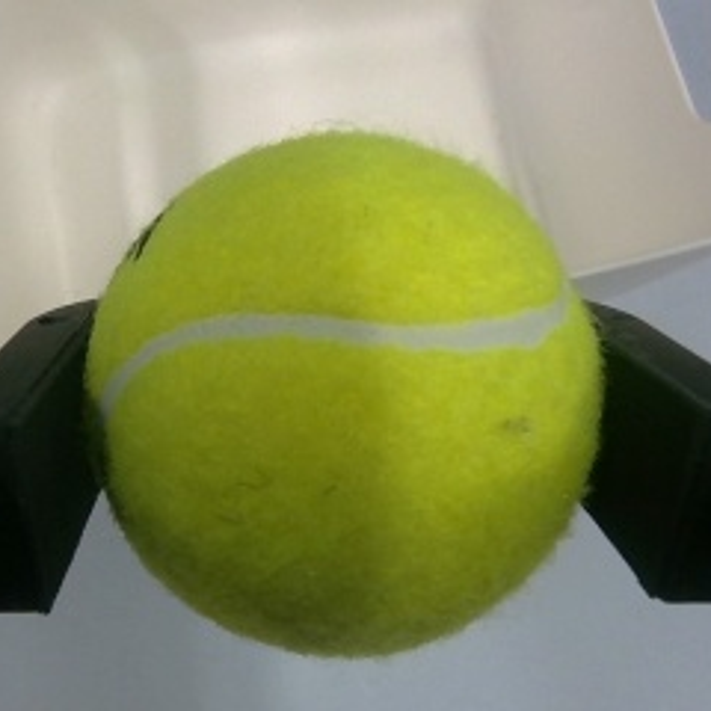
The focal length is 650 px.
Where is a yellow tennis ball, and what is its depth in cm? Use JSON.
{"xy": [342, 392], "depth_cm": 6.4}
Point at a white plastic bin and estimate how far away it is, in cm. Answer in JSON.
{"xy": [128, 102], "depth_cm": 30.0}
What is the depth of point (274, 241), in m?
0.07
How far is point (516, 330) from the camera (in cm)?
6.8
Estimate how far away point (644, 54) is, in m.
0.24
